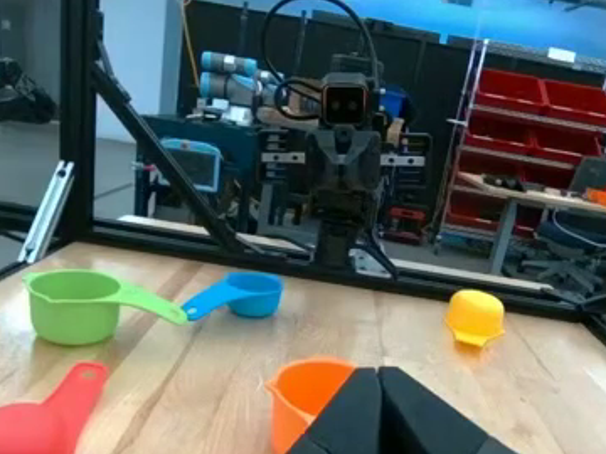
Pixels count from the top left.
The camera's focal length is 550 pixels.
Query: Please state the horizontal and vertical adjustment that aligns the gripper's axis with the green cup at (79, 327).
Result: left by 21.7 cm, down by 13.2 cm
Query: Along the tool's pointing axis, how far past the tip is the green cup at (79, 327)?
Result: roughly 33.0 cm
